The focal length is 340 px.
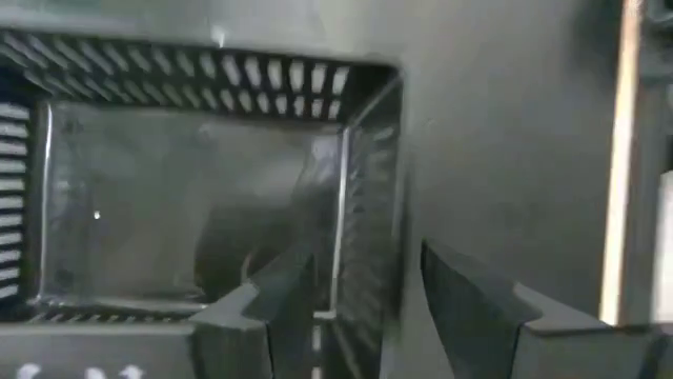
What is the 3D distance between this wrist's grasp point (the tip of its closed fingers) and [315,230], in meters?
0.05

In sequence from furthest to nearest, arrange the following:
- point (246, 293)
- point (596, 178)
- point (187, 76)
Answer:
point (596, 178) → point (187, 76) → point (246, 293)

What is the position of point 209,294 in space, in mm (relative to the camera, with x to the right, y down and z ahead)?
(-58, 45, 151)

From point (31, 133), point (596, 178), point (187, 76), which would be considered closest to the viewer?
point (187, 76)

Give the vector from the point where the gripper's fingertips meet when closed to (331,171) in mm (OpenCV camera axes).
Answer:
(-14, -29, 45)

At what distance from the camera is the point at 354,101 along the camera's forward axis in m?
0.13

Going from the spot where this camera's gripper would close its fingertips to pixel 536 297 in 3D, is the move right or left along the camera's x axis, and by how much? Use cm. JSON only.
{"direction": "right", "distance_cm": 2.9}

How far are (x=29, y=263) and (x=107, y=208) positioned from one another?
0.129 ft

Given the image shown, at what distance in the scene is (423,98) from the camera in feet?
0.51

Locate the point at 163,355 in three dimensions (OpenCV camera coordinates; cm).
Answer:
(-1.9, 1.7, 3.6)

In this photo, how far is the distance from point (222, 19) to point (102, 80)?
5.4 centimetres

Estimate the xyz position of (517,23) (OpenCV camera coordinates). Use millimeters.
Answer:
(84, -79, 158)

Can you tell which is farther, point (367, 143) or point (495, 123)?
point (495, 123)

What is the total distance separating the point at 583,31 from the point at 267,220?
174 mm

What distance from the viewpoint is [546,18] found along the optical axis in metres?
0.16

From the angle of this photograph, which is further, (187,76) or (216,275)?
(216,275)

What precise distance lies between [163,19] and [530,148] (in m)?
0.18

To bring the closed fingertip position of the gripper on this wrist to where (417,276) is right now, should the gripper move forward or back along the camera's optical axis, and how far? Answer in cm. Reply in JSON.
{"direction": "forward", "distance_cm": 5.0}

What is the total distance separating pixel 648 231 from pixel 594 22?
105mm

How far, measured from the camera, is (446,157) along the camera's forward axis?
158 mm

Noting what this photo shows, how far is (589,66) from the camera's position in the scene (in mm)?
162

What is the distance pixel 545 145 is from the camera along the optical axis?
0.16 meters

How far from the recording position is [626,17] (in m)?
0.16

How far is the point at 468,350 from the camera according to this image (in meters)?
0.08

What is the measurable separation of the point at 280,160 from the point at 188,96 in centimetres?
4.5

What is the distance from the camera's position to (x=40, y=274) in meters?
0.15

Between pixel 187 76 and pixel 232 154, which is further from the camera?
pixel 232 154
